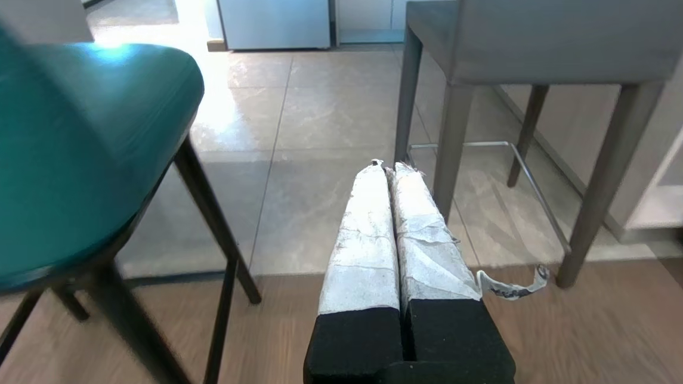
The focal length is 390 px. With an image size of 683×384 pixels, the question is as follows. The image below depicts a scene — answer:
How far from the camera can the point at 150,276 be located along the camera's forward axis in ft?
2.734

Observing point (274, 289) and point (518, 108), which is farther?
point (518, 108)

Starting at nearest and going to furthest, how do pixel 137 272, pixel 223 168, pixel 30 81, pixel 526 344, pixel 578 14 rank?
1. pixel 30 81
2. pixel 578 14
3. pixel 526 344
4. pixel 137 272
5. pixel 223 168

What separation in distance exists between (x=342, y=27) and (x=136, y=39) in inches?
55.09

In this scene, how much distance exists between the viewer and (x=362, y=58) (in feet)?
7.454

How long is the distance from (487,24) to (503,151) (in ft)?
3.151

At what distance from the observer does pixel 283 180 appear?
133.8 centimetres

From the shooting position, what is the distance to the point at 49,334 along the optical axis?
89.4cm

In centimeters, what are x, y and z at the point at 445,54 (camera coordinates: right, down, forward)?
(17.5, -23.1, 64.9)

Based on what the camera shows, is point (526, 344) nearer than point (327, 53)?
Yes

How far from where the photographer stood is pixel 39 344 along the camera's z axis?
87.3 cm

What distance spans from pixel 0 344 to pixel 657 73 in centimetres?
119.5

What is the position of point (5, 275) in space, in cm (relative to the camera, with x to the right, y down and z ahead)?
(-26.3, 6.5, 30.8)

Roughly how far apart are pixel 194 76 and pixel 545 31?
1.715 feet

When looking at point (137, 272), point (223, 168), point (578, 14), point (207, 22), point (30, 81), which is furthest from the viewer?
point (207, 22)

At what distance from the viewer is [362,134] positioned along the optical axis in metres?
1.574

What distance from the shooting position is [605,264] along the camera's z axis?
1.007m

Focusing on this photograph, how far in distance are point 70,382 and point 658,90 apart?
126.1 centimetres

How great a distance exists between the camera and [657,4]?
0.561m

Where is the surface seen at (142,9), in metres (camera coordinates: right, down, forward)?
(-1.636, -1.508, 3.243)

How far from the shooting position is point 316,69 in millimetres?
2146

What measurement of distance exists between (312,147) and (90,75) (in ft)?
3.490
